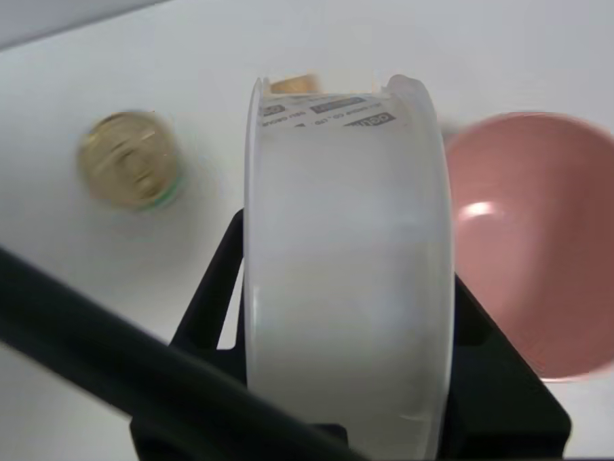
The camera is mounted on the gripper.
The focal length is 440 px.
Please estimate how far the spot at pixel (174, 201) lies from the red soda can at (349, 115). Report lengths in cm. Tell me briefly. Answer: This photo doesn't show any red soda can.
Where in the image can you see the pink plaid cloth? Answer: No pink plaid cloth in view, so I can't say.
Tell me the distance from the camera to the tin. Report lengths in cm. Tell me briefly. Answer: 28.9 cm, roughly.
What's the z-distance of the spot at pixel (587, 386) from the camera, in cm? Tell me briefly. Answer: Roughly 30.6 cm.
